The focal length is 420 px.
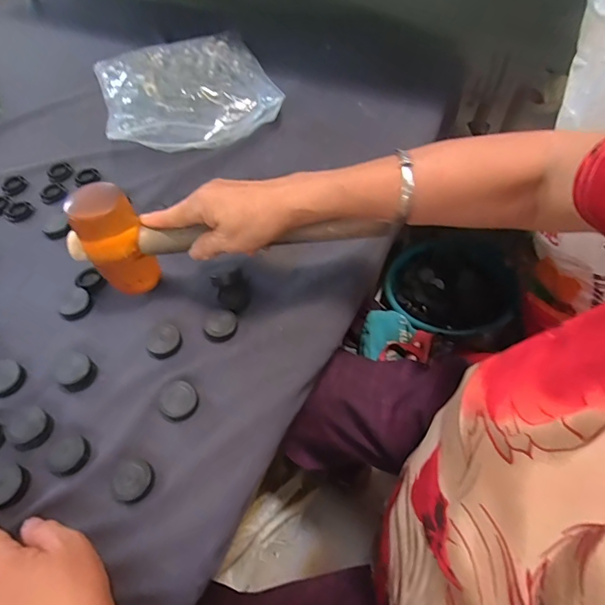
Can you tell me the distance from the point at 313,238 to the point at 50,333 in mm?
284

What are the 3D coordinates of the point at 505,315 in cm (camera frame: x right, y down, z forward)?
(39.0, 2.4, 81.3)

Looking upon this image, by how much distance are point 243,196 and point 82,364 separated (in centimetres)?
22.3

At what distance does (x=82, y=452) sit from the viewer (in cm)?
36.5

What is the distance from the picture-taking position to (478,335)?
0.798 meters

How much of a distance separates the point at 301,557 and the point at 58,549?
56.1 centimetres

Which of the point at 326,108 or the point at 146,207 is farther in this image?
the point at 326,108

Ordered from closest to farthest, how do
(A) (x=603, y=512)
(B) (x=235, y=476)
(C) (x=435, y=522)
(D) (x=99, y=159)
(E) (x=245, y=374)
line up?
1. (A) (x=603, y=512)
2. (C) (x=435, y=522)
3. (B) (x=235, y=476)
4. (E) (x=245, y=374)
5. (D) (x=99, y=159)

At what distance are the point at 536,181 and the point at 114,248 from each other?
358 mm

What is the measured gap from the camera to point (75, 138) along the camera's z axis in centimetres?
60.8

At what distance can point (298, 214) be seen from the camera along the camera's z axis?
13.50 inches

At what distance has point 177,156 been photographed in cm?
56.8

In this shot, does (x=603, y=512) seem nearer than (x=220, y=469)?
Yes

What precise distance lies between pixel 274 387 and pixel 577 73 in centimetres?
42.1

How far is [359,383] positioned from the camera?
18.02 inches

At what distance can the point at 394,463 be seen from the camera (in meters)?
0.473

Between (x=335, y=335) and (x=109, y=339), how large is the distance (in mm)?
229

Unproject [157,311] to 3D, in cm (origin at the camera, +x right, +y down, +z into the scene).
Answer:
(-15.4, 0.9, 44.9)

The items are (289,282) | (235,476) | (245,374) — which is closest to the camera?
(235,476)

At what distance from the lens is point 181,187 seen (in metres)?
0.543

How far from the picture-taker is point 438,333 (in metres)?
0.802

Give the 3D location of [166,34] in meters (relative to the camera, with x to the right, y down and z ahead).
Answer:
(-0.246, -0.484, 0.764)

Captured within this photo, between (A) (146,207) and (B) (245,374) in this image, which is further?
(A) (146,207)
